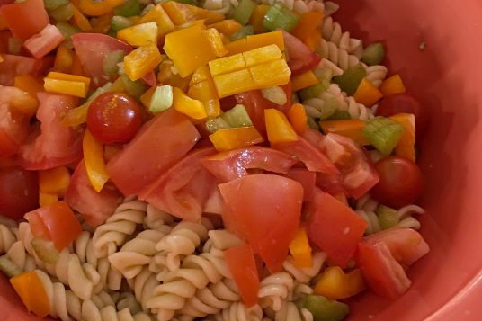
**Depth of the tomato wedge seen at 263,214 from the viewer?
[1] 39cm
[2] 18cm
[3] 87cm**
[1]

**Estimate the camera's range to the orange bell pepper piece seen at 339,283.
[1] 28cm
[2] 19cm
[3] 58cm
[4] 40cm**
[4]

**How much is the distance from the yellow bell pepper piece seen at 94,162 to the tomato wedge seen at 263,214?
[1] 16cm
[2] 8cm**
[2]

**I'd like the distance from the camera to the green vegetable piece seen at 325,309.
[1] 25cm
[2] 39cm
[3] 16cm
[4] 10cm**
[2]

**How far does the camera sit from the yellow bell pepper piece seen at 94,162?
[1] 42cm
[2] 29cm
[3] 60cm**
[1]

**What's the distance to the chopped tomato seen at 152,151 from the camera position?
[1] 41cm
[2] 11cm
[3] 80cm
[4] 21cm**
[1]

